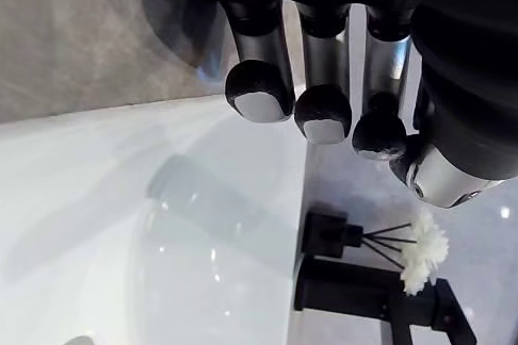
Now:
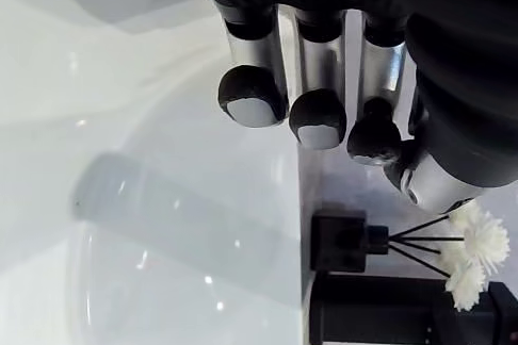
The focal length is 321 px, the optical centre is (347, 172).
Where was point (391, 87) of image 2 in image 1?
moved
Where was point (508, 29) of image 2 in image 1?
on the gripper
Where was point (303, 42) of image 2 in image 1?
on the gripper
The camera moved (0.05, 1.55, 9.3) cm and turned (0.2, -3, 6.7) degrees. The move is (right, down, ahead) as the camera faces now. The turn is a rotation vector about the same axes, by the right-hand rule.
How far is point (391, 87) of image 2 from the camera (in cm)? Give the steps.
In image 1: it moved, so can't triangulate
Depth by eye ≈ 12.4 cm
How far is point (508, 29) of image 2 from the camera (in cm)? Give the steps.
In image 1: it moves with the camera, so can't triangulate
Depth by eye ≈ 5.2 cm
